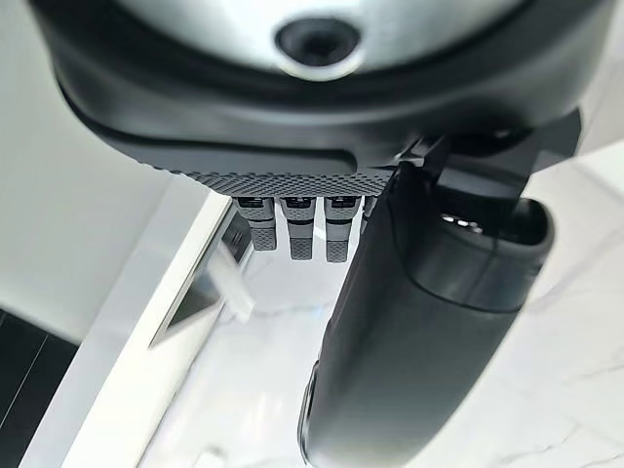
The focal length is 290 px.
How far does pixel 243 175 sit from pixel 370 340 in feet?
0.186

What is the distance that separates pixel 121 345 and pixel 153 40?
33.6cm

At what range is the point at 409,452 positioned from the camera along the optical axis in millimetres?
82

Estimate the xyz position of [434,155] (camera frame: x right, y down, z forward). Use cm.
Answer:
(2.1, -1.7, 5.7)

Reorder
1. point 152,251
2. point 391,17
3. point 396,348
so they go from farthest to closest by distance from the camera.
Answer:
point 152,251
point 396,348
point 391,17

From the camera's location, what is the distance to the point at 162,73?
0.049 m

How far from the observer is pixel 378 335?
0.067 meters

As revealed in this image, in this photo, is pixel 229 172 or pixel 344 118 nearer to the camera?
pixel 344 118

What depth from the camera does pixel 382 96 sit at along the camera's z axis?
5.1 cm

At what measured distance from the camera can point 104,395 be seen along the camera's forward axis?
0.315 metres

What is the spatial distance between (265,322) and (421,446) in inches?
30.00

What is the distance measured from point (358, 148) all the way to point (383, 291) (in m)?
0.031

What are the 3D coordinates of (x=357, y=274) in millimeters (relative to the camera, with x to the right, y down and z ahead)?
(7, 7, 68)

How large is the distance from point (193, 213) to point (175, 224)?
2.1 centimetres

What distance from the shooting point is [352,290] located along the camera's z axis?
7.1 centimetres

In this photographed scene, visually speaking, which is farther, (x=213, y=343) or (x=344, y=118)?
(x=213, y=343)

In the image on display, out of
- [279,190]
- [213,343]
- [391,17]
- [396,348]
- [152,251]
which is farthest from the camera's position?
[213,343]

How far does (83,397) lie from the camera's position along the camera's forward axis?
296 millimetres

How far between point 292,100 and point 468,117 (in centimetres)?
3.1

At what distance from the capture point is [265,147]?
62 mm

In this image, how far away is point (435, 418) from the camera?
73mm

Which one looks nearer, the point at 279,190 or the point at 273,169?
the point at 273,169

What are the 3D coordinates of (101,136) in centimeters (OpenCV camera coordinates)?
(-4.6, -2.2, 6.1)
